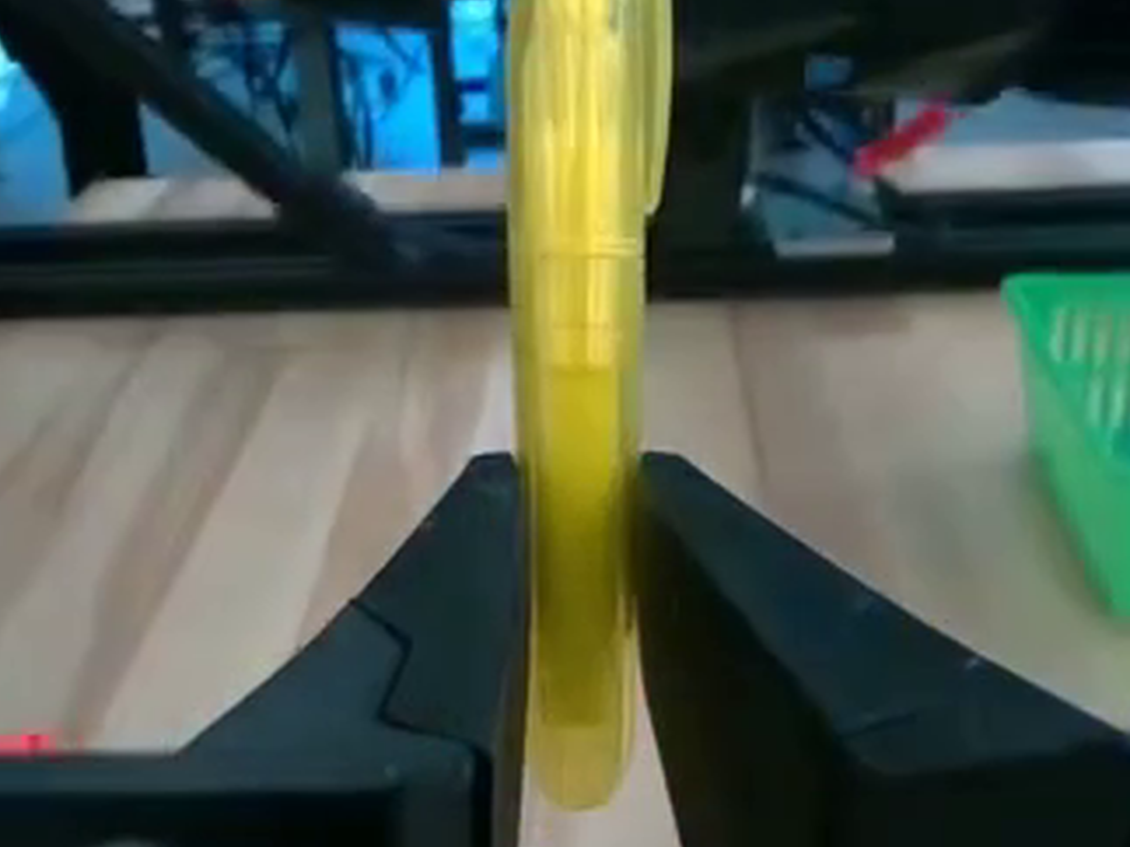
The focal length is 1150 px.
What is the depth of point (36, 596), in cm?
35.3
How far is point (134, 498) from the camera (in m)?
0.396
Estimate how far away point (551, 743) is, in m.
0.101
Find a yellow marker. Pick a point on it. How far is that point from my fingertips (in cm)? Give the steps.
Where the fingertips would meet: at (602, 512), depth ≈ 10.9 cm
Yellow marker: at (585, 43), depth ≈ 9.3 cm
Ahead = object depth - fingertip depth = 9.3 - 10.9 = -1.6 cm
Right of the fingertips ≈ -0.3 cm
Down from the fingertips ≈ -4.1 cm
Straight-line distance = √(ahead² + right² + down²) = √((-1.6)² + (-0.3)² + (-4.1)²) = 4.4 cm
